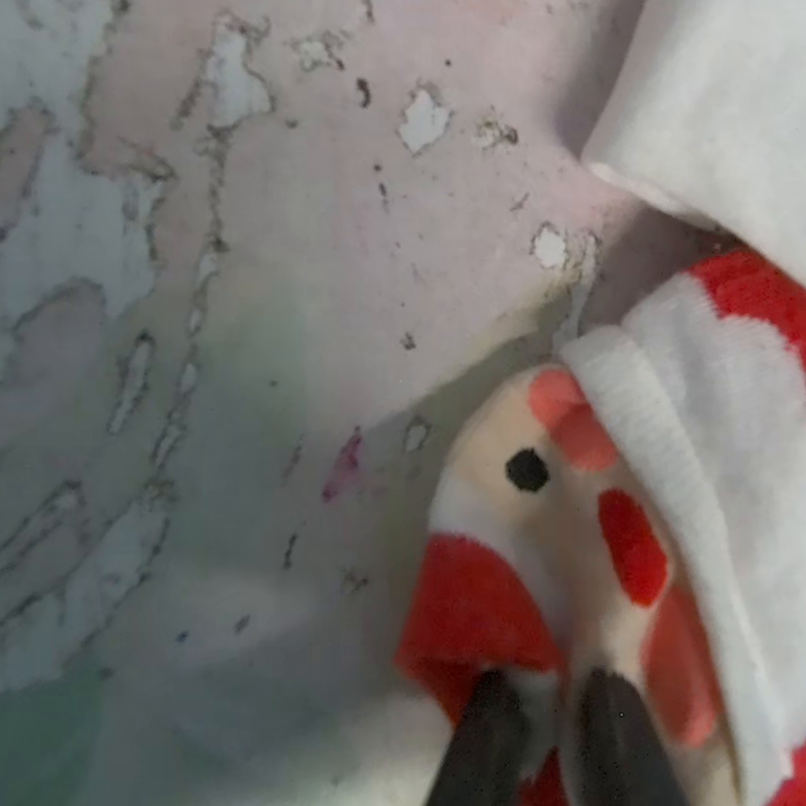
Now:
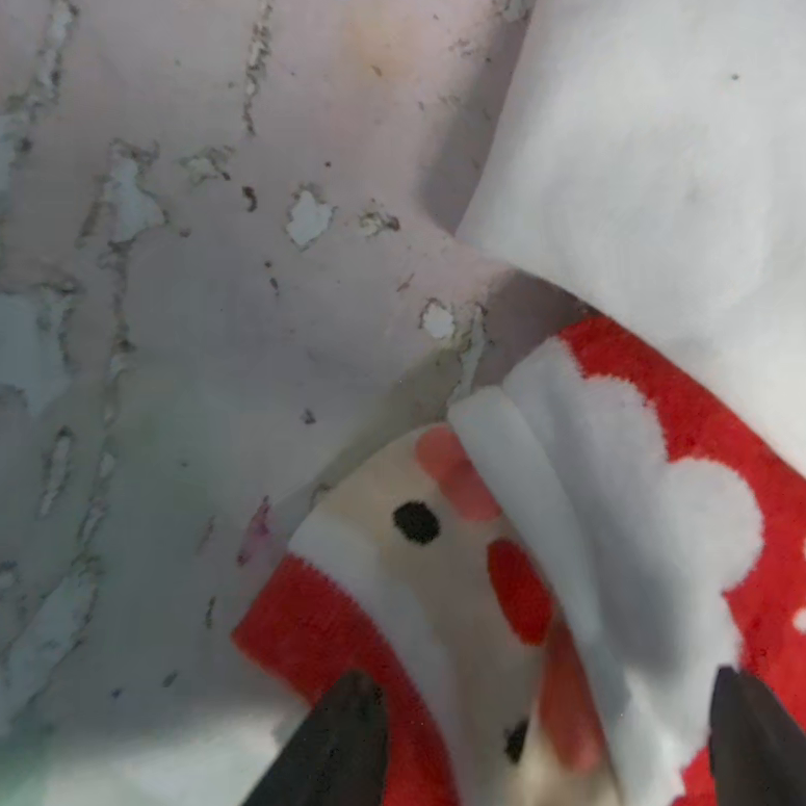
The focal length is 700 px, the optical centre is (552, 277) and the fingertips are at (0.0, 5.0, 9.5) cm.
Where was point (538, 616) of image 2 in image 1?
[651, 575]
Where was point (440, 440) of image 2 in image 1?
[555, 381]
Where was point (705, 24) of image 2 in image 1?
out of view
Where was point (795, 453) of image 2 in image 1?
out of view
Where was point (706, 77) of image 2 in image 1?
out of view
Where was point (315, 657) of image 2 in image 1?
[418, 614]
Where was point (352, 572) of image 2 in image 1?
[456, 522]
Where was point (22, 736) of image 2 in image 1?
[75, 680]
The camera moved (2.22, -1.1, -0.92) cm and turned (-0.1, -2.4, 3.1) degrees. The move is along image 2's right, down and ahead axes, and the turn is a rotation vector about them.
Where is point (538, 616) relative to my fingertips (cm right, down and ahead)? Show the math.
Same point in image 1: (651, 575)
Lens distortion: small
With the camera's turn undone = (651, 575) rotated by (0.1, 2.4, -3.1) degrees = (697, 569)
Shift in x = 697 − 538 = 159 px
Pixels from centre = 697 − 552 = 145 px
Depth = (focal length × move right − pixels from centre × move ahead) / shift = (700 × 2.22 − 145 × (-0.92)) / 159 = (1554 − (-133.4)) / 159 = 1687.4 / 159 = 10.6 cm
Right of the camera ≈ -0.2 cm
Down from the camera ≈ 4.8 cm
From the fingertips = (right, down, depth) − fingertips = (-0.2, 4.8, 10.6) − (0.0, 5.0, 9.5) = (-0.2, -0.2, 1.1) cm
Between the fingers? maybe
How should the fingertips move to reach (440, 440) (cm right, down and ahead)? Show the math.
Same point in image 1: (555, 381)
Lens distortion: small
With the camera's turn undone = (555, 381) rotated by (0.1, 2.4, -3.1) degrees = (590, 379)
Shift in x = 590 − 440 = 150 px
Pixels from centre = 590 − 552 = 38 px
Depth = (focal length × move right − pixels from centre × move ahead) / shift = (700 × 2.22 − 38 × (-0.92)) / 150 = (1554 − (-34.96)) / 150 = 1588.96 / 150 = 10.6 cm
Right of the camera = (x − centre x) × depth / focal length = (440 − 552) × 10.6 / 700 = -1.7 cm
Down from the camera = (y − centre y) × depth / focal length = (440 − 277) × 10.6 / 700 = 2.5 cm
From the fingertips = (right, down, depth) − fingertips = (-1.7, 2.5, 10.6) − (0.0, 5.0, 9.5) = (-1.7, -2.5, 1.1) cm
Between the fingers? no
